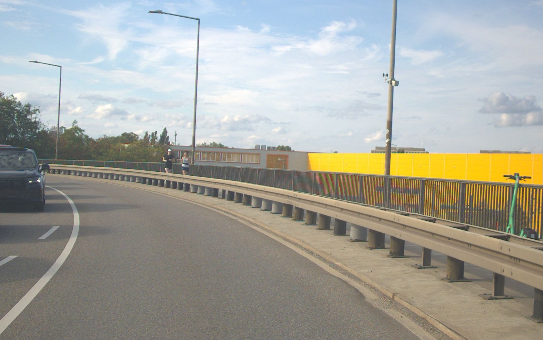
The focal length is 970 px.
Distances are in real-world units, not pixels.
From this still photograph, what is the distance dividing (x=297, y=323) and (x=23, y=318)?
8.30 feet

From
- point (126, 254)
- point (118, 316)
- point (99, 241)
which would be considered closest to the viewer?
point (118, 316)

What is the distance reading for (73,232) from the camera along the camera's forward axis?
18.9 meters

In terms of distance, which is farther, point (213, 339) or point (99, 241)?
point (99, 241)

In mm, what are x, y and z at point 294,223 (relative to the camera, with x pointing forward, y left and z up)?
(20358, -521, -1180)

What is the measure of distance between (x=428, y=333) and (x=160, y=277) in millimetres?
4574

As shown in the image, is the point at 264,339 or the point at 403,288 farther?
the point at 403,288

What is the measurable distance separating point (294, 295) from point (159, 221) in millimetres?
11426

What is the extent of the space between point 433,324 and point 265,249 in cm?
727

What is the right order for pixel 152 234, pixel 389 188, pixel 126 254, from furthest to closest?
pixel 389 188, pixel 152 234, pixel 126 254

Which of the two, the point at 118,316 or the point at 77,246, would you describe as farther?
the point at 77,246

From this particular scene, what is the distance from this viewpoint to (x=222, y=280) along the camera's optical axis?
1153 centimetres

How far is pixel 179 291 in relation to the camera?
10702 millimetres

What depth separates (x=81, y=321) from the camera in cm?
887

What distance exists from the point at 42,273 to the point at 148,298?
2.70 m

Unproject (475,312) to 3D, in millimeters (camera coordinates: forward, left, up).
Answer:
(8863, -1881, -1323)

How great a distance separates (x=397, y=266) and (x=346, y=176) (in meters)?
16.2

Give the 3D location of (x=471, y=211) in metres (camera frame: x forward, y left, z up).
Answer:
(18.83, -3.92, -0.87)

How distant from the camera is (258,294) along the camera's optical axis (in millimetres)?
10595

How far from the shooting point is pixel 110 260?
13863 mm

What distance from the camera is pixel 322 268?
13.1 m

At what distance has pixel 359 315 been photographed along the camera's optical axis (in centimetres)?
918

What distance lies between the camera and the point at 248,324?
8673mm
